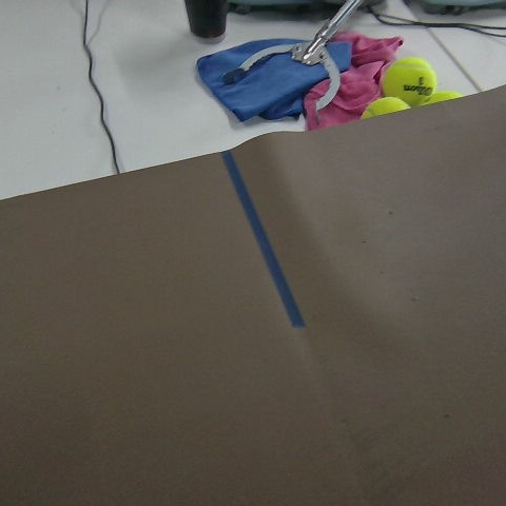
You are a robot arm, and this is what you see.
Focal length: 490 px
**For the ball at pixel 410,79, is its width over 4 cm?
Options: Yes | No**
Yes

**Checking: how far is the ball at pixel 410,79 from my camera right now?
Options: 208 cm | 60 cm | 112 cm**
60 cm

